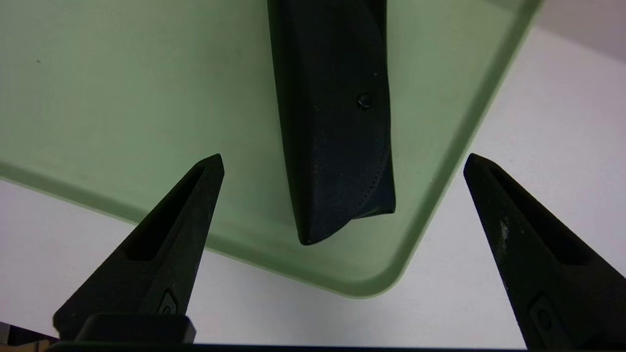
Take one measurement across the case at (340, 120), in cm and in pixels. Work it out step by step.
Physical size ≈ 6.8 cm
Edge pixels: (280, 123), (390, 118)
Size in pixels = √((390 - 280)² + (123 - 118)²) = 110 px
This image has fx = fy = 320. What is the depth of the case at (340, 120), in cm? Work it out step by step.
Distance = focal length · physical size / size in pixels = 320 · 6.8 / 110 = 19.8 cm
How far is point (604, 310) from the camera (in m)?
0.062
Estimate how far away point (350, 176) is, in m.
0.196
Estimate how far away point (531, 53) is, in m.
0.210
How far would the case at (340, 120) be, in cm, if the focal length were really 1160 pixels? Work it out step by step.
Distance = focal length · physical size / size in pixels = 1160 · 6.8 / 110 = 71.7 cm
